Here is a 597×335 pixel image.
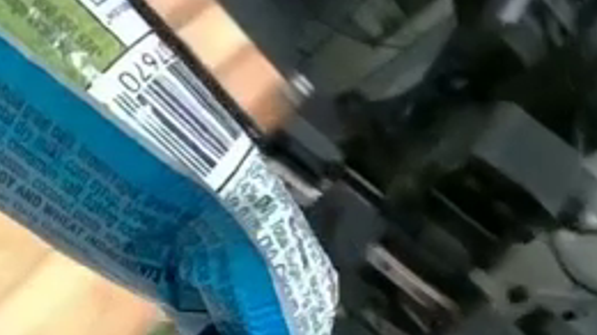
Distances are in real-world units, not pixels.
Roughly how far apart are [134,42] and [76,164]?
1.6 cm

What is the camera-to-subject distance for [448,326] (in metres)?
0.344

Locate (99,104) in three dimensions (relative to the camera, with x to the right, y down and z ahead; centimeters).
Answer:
(-2.2, -0.7, 8.3)

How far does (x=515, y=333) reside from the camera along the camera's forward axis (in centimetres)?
33.8

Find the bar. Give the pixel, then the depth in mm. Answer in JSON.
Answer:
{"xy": [28, 60], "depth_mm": 81}

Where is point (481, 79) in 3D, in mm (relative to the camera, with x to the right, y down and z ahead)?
(97, -47, 419)

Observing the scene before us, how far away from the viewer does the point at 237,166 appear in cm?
9.2

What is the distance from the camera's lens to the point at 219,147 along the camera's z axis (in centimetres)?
9.0

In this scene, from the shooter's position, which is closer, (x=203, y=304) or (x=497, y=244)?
(x=203, y=304)

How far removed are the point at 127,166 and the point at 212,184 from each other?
0.033 ft

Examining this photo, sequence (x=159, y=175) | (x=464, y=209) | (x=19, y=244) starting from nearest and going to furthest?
(x=159, y=175)
(x=464, y=209)
(x=19, y=244)

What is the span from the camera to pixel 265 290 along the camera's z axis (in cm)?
8.8

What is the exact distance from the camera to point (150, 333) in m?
0.449

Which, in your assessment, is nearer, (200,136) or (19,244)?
(200,136)

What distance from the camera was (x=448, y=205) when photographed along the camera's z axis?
346 mm

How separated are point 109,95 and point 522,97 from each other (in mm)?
329

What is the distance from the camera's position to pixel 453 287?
34.8 centimetres
